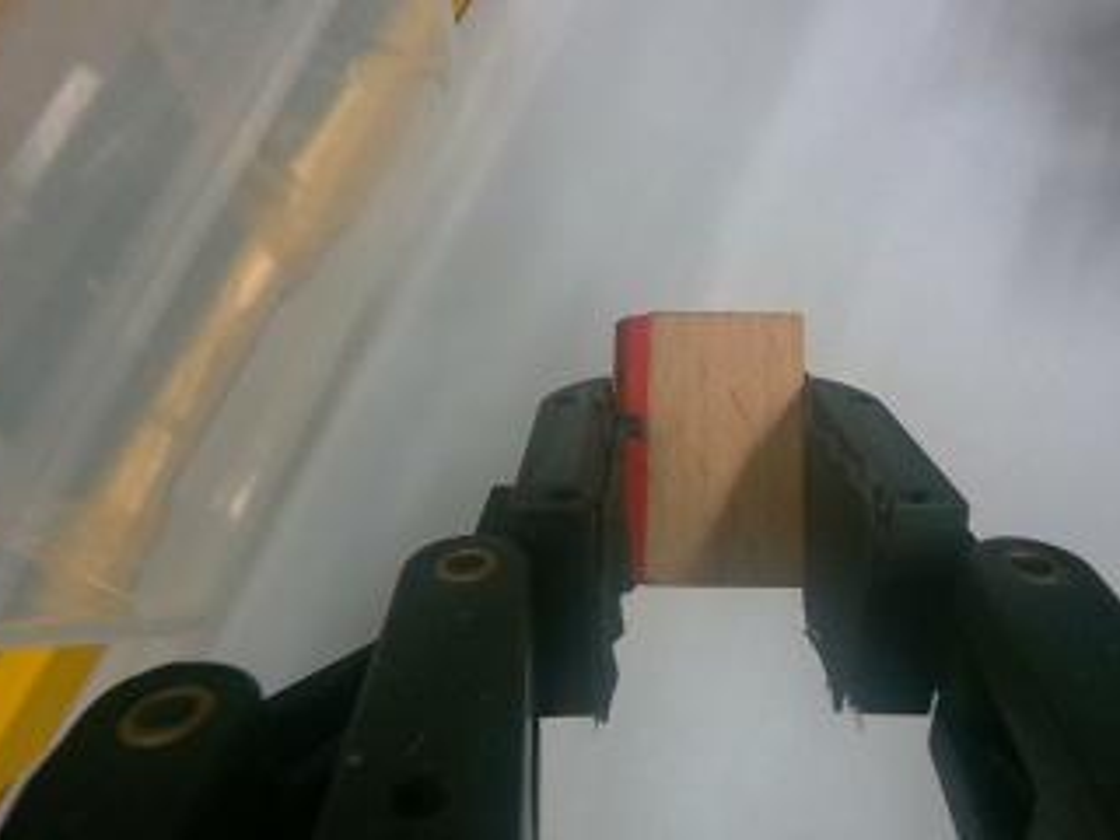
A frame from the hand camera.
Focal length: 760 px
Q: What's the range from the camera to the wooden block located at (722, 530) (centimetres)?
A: 8.7
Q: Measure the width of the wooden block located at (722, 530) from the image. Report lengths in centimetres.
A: 1.7
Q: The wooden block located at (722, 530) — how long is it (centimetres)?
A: 3.0
